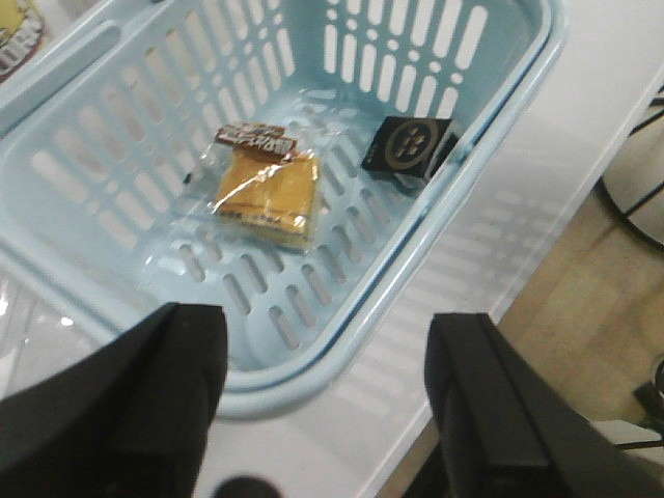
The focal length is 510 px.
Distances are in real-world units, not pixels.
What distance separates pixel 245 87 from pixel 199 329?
0.351 m

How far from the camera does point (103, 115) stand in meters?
0.317

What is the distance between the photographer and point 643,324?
1.180 m

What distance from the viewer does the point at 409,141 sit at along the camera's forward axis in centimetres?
40.5

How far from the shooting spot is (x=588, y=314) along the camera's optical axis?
1195 millimetres

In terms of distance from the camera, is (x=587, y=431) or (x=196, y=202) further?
(x=196, y=202)

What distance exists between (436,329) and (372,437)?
0.965 feet

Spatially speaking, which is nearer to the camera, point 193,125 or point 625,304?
point 193,125

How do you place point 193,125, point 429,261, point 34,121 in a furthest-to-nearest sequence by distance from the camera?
point 429,261
point 193,125
point 34,121

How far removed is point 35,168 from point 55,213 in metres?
0.031

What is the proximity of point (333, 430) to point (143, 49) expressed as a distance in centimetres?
28.9

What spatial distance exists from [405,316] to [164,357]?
327mm

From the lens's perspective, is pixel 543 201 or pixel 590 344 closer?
pixel 543 201

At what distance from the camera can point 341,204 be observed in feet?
1.432

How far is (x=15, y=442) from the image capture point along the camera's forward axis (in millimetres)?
64

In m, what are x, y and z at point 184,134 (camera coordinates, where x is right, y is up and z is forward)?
(-0.114, 0.070, 0.390)

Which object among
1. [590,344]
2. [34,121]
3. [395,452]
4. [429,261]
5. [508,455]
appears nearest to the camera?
[508,455]

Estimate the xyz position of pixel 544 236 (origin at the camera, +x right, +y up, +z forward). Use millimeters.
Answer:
(179, -9, 433)

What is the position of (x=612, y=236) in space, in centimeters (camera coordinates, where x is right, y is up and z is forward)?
(69.7, -2.5, 127.8)

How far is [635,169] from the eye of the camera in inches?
52.71

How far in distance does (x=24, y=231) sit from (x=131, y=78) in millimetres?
128

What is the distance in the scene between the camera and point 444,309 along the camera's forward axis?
1.342 ft

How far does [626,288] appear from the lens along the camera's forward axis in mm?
1218
